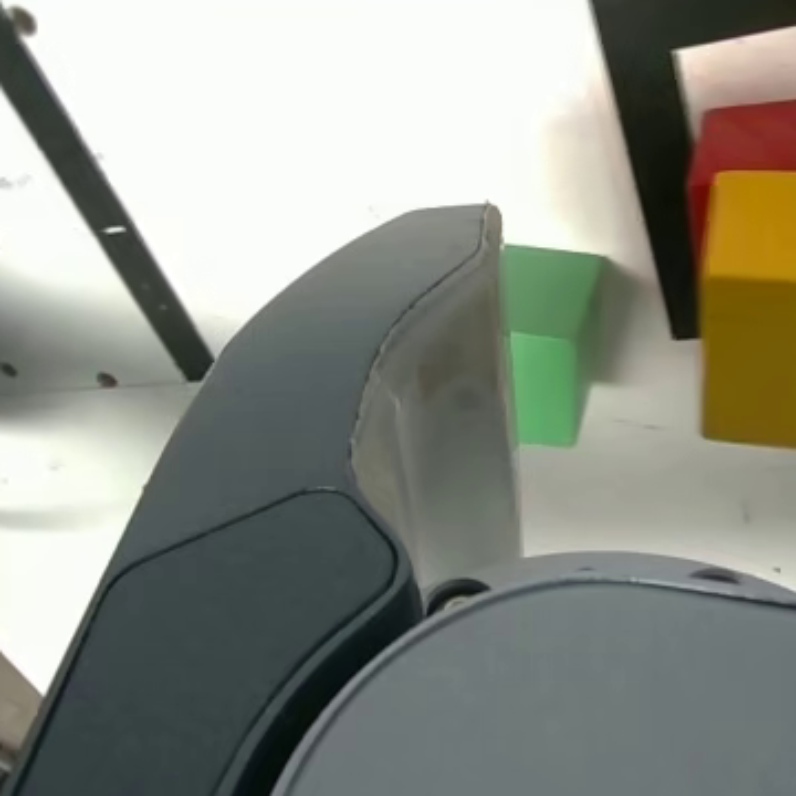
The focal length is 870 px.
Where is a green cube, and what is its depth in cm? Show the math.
Position in the image: (549, 286)
Endpoints: (536, 442), (553, 250)
Apparent span = sqrt((553 - 536)^2 + (442 - 250)^2) = 193 px
Physical span: about 5.5 cm
Distance = focal length * physical span / apparent span = 870 * 5.5 / 193 = 24.8 cm
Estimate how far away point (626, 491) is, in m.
0.305
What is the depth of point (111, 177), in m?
0.283
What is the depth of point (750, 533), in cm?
30.1
